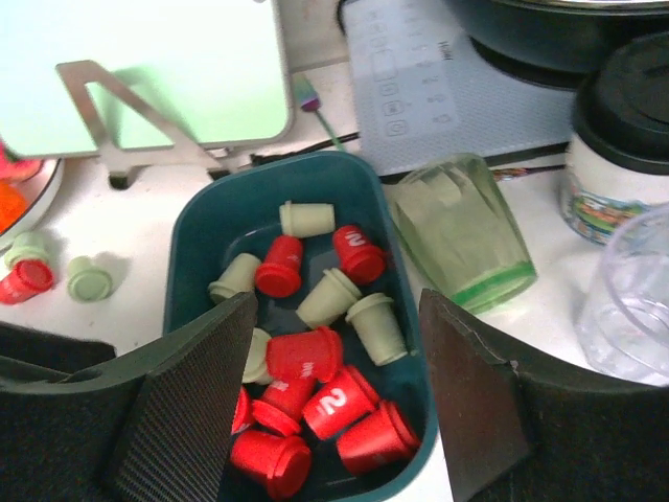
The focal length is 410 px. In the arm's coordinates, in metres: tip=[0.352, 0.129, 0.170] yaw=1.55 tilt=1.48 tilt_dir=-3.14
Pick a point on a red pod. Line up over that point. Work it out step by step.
Red pod: pixel (347, 397)
Spot straight below the gripper: (381, 400)
Offset right in the picture: about -0.020 m
Offset up in the picture: about 0.002 m
Picture right, in the arm's axes = (cos(yaw), sin(yaw)) = (cos(1.55), sin(1.55)) = (0.021, 1.000)
Picture up, in the arm's axes = (-sin(yaw), cos(yaw)) = (-1.000, 0.021)
Move = offset right * picture right + offset up * picture up = -0.020 * (0.021, 1.000) + 0.002 * (-1.000, 0.021) = (-0.002, -0.020) m
New position = tip + move = (0.352, 0.129) + (-0.002, -0.020) = (0.350, 0.109) m
Distance to move = sqrt((-0.002)^2 + (-0.020)^2) = 0.02010 m
Lined up to begin with (within 0.02 m)? 0.02010 >= 0.02, so no
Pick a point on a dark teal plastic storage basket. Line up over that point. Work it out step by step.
Dark teal plastic storage basket: pixel (228, 220)
Spot straight below the gripper: (381, 400)
Offset right in the picture: about -0.122 m
Offset up in the picture: about 0.155 m
Picture right, in the arm's axes = (cos(yaw), sin(yaw)) = (cos(1.55), sin(1.55)) = (0.021, 1.000)
Picture up, in the arm's axes = (-sin(yaw), cos(yaw)) = (-1.000, 0.021)
Move = offset right * picture right + offset up * picture up = -0.122 * (0.021, 1.000) + 0.155 * (-1.000, 0.021) = (-0.158, -0.119) m
New position = tip + move = (0.352, 0.129) + (-0.158, -0.119) = (0.194, 0.010) m
Distance to move = sqrt((-0.158)^2 + (-0.119)^2) = 0.198 m
Lined up to begin with (within 0.02 m)? 0.198 >= 0.02, so no
